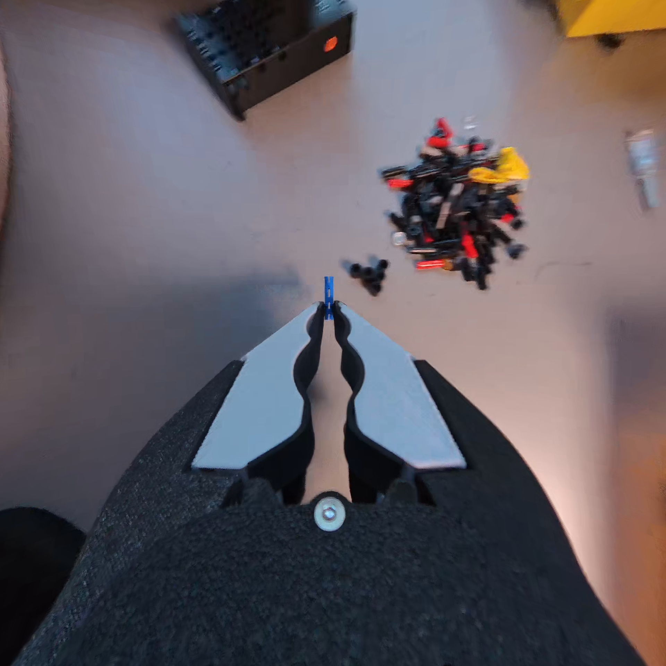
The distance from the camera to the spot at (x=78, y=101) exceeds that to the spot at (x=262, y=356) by 10.4 cm.
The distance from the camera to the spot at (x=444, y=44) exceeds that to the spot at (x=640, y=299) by 3.2 cm.
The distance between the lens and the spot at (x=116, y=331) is 17.3 cm.
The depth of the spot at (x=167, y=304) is 17.7 cm.
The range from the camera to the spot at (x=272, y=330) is 17.6 cm.
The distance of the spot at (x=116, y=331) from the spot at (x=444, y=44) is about 31.6 cm.
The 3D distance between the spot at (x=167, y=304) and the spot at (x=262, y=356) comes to 11.7 cm.
